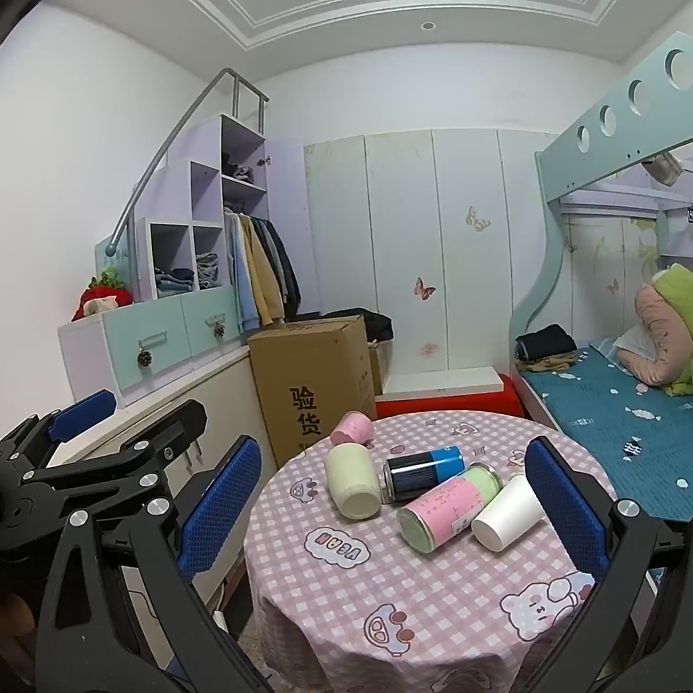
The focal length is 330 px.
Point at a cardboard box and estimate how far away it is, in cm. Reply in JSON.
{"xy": [380, 349], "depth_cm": 178.2}
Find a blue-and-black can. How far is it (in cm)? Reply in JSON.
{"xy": [410, 475], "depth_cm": 43.7}
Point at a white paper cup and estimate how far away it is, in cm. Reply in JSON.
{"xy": [516, 508], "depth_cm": 33.5}
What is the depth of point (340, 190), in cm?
178.5
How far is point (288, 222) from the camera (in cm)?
177.8
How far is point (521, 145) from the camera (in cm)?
160.3
